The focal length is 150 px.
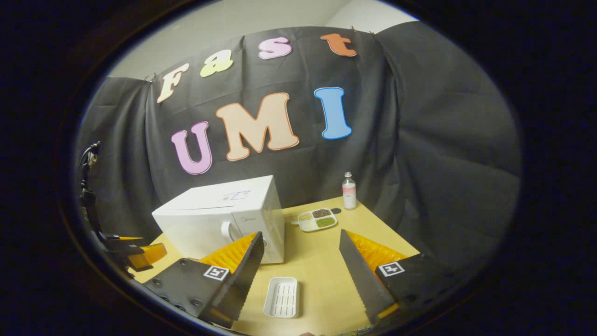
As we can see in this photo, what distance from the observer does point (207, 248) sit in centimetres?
34.1

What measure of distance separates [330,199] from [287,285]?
1.879ft

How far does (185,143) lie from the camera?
0.641m

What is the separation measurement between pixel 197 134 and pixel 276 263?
762 mm

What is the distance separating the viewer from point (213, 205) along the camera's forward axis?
1.175ft

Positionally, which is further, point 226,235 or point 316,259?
point 316,259

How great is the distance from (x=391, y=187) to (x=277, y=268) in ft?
2.689

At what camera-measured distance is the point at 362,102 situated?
65.3cm

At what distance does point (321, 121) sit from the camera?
67.3 cm

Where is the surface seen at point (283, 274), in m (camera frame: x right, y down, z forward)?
(-0.042, 0.341, 0.346)

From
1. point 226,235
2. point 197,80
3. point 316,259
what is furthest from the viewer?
point 197,80

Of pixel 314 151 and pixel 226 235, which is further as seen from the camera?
pixel 314 151

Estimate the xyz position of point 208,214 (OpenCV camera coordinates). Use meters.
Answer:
(-0.224, 0.118, 0.312)

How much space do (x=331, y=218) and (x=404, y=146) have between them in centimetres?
62.7

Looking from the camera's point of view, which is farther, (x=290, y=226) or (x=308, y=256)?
(x=290, y=226)

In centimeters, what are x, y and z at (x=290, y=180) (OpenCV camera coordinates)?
(-3.6, 4.1, 75.0)

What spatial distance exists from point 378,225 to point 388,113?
67.3cm

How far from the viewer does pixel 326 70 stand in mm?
587

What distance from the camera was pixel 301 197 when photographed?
0.785 m

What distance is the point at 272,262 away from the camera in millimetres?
372

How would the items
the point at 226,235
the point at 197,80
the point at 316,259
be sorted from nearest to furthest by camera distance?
1. the point at 226,235
2. the point at 316,259
3. the point at 197,80

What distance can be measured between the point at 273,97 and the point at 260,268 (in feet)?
2.581

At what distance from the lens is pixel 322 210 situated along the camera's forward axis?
66.7cm
